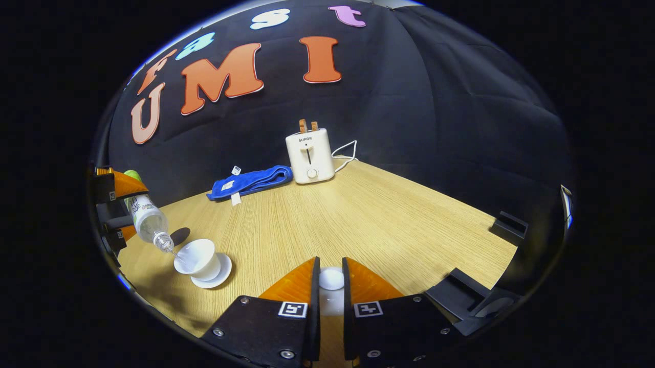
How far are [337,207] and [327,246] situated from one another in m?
0.131

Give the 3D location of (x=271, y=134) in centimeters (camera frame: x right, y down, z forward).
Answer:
(-25.5, -27.8, 66.9)

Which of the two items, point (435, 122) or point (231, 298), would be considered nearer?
point (231, 298)

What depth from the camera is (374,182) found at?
453 millimetres

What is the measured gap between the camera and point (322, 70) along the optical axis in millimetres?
566

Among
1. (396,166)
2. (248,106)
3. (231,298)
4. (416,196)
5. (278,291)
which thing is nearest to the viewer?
(278,291)

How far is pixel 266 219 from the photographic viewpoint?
350 mm

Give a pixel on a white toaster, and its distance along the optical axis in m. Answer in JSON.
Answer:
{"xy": [310, 156], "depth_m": 0.487}

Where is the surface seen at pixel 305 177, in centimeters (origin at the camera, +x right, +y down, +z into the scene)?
(-7.3, -4.1, 51.1)

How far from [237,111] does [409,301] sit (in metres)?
0.798

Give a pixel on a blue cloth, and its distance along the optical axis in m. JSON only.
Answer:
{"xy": [250, 182], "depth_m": 0.548}

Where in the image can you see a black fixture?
(506, 227)

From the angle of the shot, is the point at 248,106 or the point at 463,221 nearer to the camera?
the point at 463,221

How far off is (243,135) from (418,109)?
836mm

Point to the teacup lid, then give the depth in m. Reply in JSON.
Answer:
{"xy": [331, 278], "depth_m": 0.112}

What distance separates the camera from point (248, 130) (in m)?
0.621

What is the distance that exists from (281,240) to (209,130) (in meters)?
0.653

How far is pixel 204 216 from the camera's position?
393 mm

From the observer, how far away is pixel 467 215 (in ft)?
0.725

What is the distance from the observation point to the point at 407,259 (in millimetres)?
178

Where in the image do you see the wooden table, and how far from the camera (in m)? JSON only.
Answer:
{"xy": [389, 220], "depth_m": 0.273}

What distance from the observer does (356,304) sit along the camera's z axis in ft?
0.222
